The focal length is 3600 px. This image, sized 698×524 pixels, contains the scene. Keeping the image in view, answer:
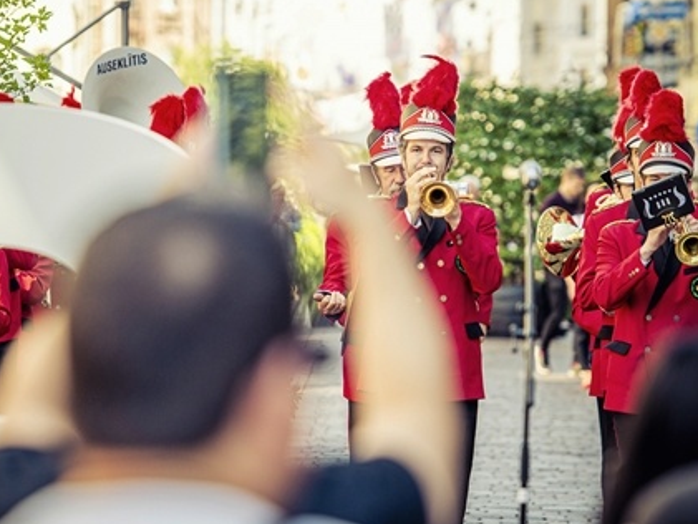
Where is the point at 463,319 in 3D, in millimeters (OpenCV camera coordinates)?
(432, 216, 13605)

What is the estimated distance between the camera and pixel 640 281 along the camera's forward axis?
44.0ft

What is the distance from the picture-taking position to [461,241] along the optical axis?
13.5m

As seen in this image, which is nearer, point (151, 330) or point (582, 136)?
point (151, 330)

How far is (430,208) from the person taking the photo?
1325cm

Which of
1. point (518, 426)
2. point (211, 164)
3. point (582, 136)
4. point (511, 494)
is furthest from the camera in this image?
point (582, 136)

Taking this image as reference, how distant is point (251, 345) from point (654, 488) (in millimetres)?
634

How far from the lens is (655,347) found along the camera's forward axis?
13474mm

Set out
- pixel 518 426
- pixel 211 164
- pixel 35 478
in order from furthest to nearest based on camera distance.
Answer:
pixel 518 426 > pixel 211 164 > pixel 35 478

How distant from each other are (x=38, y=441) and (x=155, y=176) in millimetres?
4242

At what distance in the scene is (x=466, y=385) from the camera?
13249 mm

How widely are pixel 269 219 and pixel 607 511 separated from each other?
68 centimetres

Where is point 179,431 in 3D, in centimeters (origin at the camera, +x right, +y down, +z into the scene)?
(-18, 18, 385)

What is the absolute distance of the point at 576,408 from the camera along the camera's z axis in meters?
28.0

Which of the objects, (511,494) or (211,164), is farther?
(511,494)

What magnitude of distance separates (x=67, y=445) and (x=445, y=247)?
8902 mm

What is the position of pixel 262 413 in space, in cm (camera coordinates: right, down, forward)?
(-9, 17, 395)

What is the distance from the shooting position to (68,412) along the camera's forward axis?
13.3 feet

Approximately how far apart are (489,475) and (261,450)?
17.1 m

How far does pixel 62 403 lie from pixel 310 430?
68.8 feet

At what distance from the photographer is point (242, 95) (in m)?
6.63

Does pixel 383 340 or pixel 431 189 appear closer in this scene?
pixel 383 340

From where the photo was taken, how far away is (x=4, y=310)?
13472 millimetres
